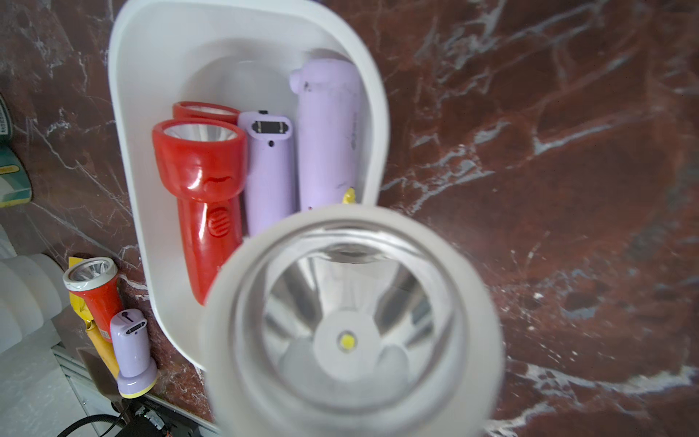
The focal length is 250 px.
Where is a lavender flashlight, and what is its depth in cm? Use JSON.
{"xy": [326, 82], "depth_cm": 12.9}
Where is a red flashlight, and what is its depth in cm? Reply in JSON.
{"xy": [200, 146], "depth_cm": 12.1}
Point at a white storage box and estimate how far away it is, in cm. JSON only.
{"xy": [219, 52], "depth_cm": 16.4}
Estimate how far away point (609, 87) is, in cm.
12.1
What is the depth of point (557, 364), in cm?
17.4
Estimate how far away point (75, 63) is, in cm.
23.8
